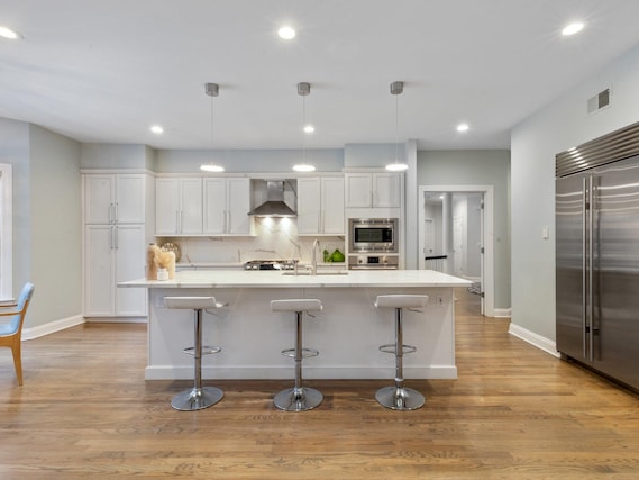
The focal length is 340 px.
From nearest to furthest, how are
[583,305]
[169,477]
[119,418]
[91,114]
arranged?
[169,477], [119,418], [583,305], [91,114]

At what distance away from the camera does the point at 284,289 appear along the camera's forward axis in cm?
300

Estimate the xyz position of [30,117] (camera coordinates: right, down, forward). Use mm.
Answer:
(-3365, -1430, 4169)

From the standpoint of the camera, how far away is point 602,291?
2.75 m

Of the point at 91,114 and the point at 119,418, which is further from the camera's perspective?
the point at 91,114

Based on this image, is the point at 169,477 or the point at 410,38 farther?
the point at 410,38

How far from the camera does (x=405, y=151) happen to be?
5.00 m

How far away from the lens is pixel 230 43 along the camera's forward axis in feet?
8.42

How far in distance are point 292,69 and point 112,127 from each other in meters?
2.87

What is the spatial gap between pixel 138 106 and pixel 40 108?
3.58ft

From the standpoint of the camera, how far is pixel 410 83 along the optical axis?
3159 millimetres

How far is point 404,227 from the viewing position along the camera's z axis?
4.93 meters

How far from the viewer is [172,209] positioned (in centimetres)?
540

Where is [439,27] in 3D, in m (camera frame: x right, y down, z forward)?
(0.82, -1.44, 2.31)

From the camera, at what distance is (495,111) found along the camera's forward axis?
12.5 ft

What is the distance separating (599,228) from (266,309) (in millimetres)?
2871

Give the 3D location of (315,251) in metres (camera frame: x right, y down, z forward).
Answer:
(-0.04, 0.10, 3.14)

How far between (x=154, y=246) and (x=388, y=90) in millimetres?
2554

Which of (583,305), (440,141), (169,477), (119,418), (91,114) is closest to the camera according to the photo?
(169,477)

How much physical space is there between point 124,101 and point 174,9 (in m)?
1.85

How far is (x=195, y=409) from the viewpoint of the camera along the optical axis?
2520 mm

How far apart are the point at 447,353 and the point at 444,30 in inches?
99.7
